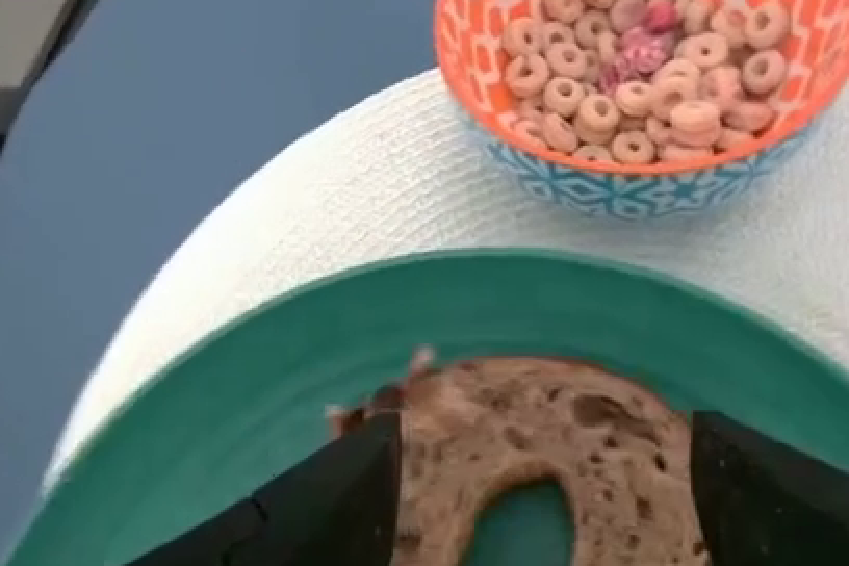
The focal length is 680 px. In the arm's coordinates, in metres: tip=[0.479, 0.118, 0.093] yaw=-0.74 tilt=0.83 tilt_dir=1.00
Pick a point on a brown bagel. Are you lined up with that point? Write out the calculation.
Brown bagel: pixel (527, 517)
Spot straight below the gripper: (567, 504)
Gap right in the image ≈ -0.011 m
Gap up in the image ≈ 0.000 m
Image right, in the arm's axes = (cos(yaw), sin(yaw)) = (cos(-0.74), sin(-0.74)) = (0.738, -0.674)
Image up, in the arm's axes = (-sin(yaw), cos(yaw)) = (0.674, 0.738)
Move = gap right * image right + gap up * image up = -0.011 * (0.738, -0.674) + 0.000 * (0.674, 0.738) = (-0.008, 0.007) m
Goal = tip + move = (0.479, 0.118) + (-0.008, 0.007) = (0.471, 0.125) m
Length of the move = sqrt((-0.008)^2 + 0.007^2) = 0.011 m
Lined up (within 0.02 m)? 0.011 < 0.02, so yes
